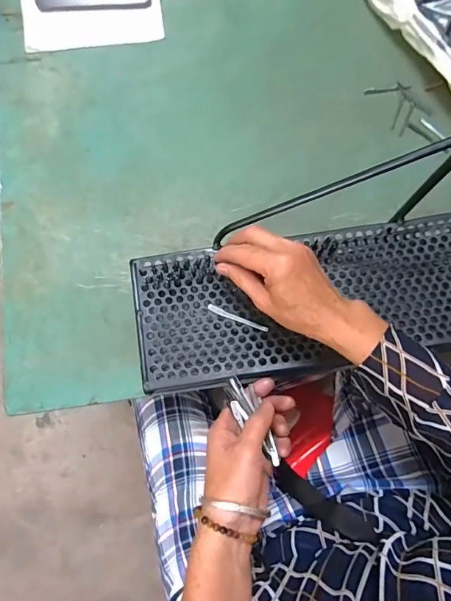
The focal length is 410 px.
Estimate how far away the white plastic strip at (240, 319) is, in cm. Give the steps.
Opposite edges: (207, 306), (267, 332)
Physical span ≈ 6.9 cm
Span in the image = √((267 - 207)² + (332 - 306)²) = 65 px
Depth = focal length × physical span / span in the image = 410 × 6.9 / 65 = 43.5 cm
